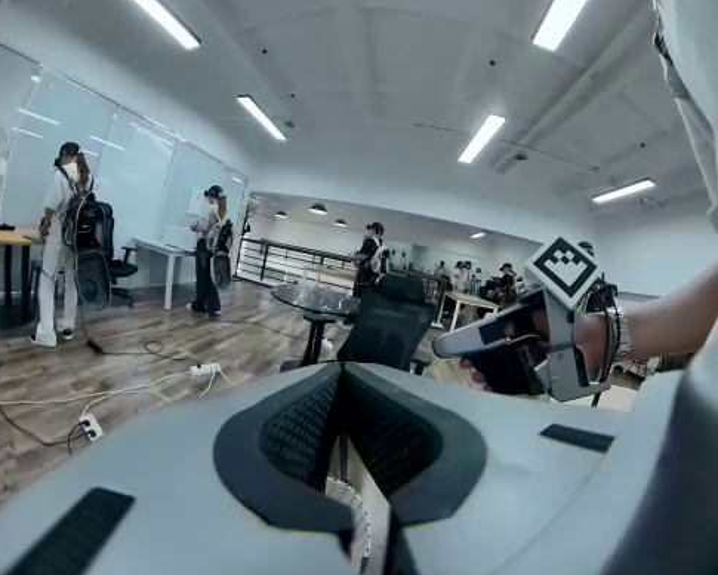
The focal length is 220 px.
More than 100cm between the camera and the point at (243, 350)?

yes

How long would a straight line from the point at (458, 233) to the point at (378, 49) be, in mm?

5304mm

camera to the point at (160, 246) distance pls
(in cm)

236.5cm

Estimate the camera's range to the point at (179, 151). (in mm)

2859mm

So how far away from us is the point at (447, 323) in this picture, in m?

5.768m

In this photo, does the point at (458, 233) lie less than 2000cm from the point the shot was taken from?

yes

